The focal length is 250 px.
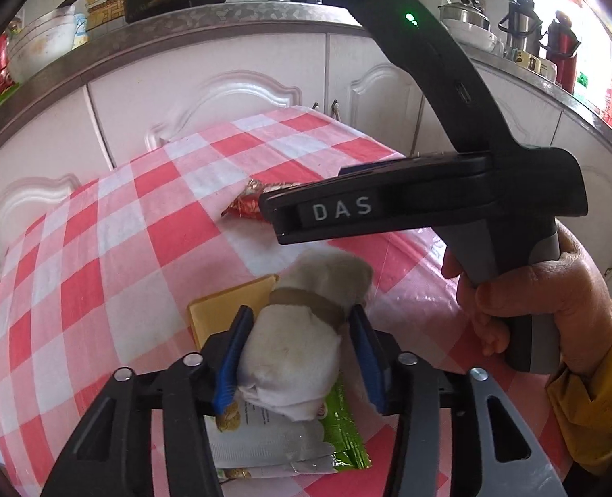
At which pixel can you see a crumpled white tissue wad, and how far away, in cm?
[298, 337], 9.5 cm

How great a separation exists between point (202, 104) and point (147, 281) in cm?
29.4

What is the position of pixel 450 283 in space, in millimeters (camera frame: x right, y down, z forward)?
(105, 25, 156)

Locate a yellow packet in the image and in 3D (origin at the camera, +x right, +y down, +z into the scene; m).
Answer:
[221,309], at (-0.047, 0.034, 0.130)

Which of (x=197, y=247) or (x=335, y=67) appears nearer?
(x=197, y=247)

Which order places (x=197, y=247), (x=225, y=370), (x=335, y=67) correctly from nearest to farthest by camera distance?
(x=225, y=370)
(x=197, y=247)
(x=335, y=67)

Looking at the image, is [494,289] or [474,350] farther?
[474,350]

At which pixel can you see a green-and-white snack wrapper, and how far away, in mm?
(278, 442), 94 mm

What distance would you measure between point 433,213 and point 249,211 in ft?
0.47

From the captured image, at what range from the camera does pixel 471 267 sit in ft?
0.32

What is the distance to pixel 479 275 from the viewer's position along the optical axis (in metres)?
0.10

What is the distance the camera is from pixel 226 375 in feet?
0.25

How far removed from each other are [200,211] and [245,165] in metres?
0.08

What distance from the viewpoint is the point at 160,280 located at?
154mm

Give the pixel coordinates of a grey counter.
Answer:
(221,19)

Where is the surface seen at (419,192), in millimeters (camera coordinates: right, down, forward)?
(35, -18, 70)

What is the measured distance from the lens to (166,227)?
190 millimetres

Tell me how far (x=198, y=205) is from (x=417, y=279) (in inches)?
7.51

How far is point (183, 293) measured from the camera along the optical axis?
0.15m

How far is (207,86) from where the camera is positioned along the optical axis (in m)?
0.29

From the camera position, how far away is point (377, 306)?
14.6 centimetres
